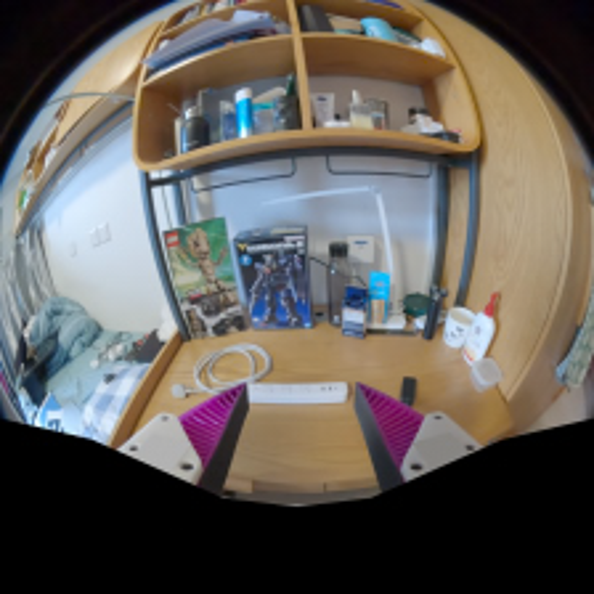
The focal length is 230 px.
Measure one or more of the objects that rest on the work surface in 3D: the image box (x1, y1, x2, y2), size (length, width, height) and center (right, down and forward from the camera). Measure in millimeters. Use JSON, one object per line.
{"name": "white power strip", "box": [247, 382, 347, 403], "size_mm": [221, 36, 28], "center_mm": [-1, 219, 478]}

